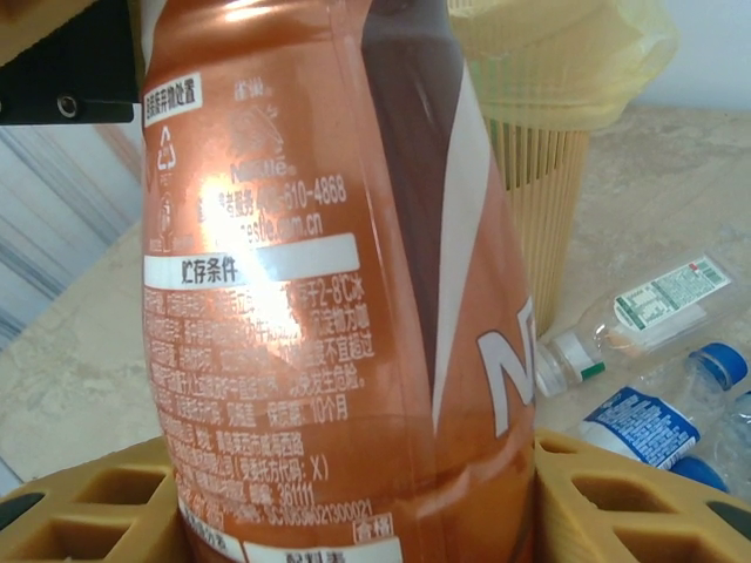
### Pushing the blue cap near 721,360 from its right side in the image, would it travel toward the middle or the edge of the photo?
the middle

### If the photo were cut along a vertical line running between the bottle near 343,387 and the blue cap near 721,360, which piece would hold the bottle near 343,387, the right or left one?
left

